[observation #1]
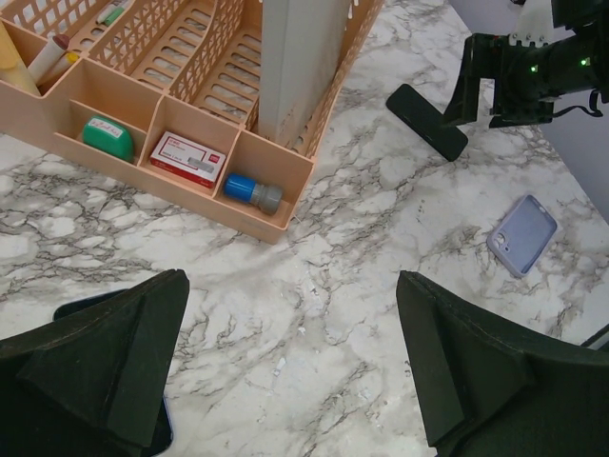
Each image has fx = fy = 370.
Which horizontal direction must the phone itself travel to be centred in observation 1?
left
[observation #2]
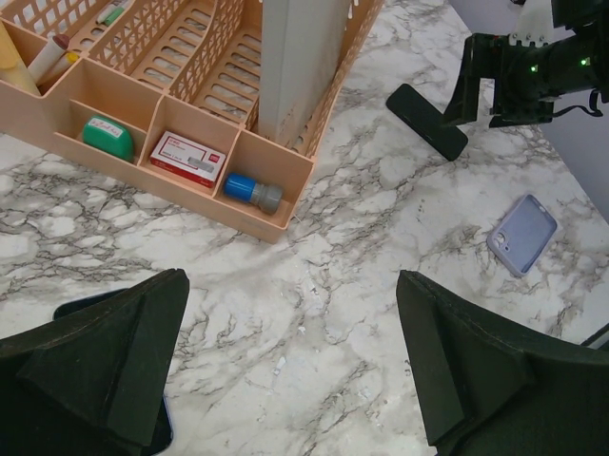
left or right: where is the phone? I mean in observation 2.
right
